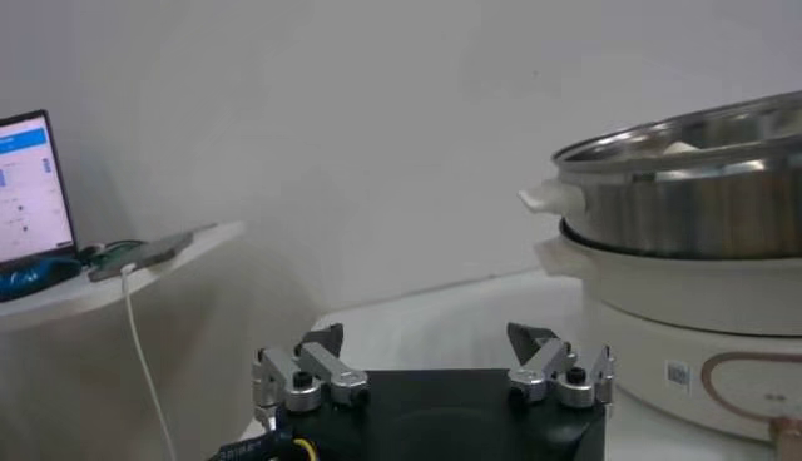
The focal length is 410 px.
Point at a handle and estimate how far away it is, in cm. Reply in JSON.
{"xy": [555, 197], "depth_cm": 36.0}
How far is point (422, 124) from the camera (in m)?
0.69
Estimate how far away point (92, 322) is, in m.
0.85
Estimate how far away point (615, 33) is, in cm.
63.2
